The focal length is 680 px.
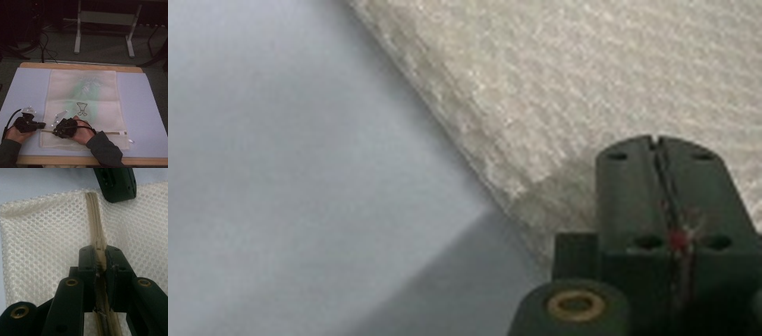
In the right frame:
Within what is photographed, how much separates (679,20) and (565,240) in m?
0.06

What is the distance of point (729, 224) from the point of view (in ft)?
0.25

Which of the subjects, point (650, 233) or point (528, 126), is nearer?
point (650, 233)

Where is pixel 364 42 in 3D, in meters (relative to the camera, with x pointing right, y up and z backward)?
(-0.016, 0.021, -0.117)

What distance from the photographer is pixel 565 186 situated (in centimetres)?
10.3

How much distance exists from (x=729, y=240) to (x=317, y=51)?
7.3cm

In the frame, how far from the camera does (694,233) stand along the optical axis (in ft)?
0.24

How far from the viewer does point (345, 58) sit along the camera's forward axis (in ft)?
0.38

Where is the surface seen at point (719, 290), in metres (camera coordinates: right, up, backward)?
(0.028, -0.013, -0.071)

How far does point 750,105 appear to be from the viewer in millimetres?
119

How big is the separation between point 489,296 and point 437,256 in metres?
0.01

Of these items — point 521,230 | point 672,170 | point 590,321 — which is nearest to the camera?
point 590,321

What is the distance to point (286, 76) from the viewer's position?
114 millimetres

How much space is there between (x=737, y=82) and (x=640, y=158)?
4.1 centimetres

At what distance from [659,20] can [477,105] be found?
39 mm

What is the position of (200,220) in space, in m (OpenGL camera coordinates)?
(-0.037, -0.008, -0.106)

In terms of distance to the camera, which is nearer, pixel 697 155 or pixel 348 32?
pixel 697 155

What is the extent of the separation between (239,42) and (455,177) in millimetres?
40

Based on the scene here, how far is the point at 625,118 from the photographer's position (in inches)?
4.54

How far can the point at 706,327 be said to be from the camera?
0.07m

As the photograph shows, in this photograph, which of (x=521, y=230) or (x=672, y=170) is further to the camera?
(x=521, y=230)

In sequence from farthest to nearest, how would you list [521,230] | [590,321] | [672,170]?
[521,230], [672,170], [590,321]

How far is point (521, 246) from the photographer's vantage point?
0.358 feet
